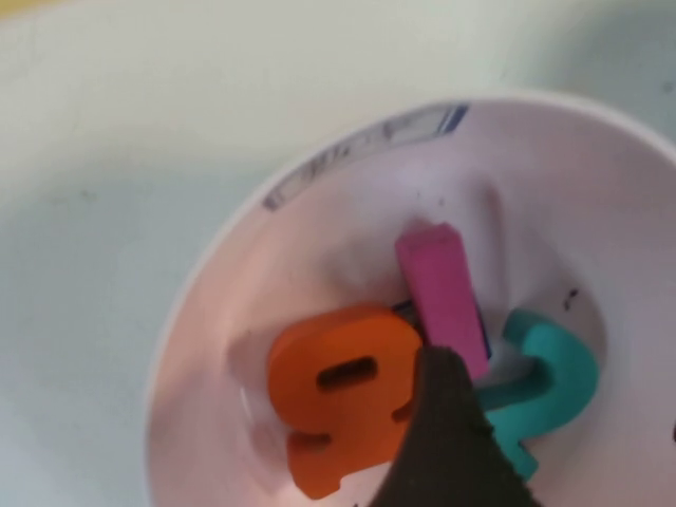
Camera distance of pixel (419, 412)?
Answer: ~86 mm
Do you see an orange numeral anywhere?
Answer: yes
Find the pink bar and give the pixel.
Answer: (444, 301)
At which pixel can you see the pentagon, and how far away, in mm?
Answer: not found
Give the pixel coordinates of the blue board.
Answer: no blue board visible
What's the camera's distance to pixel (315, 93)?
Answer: ~151 mm
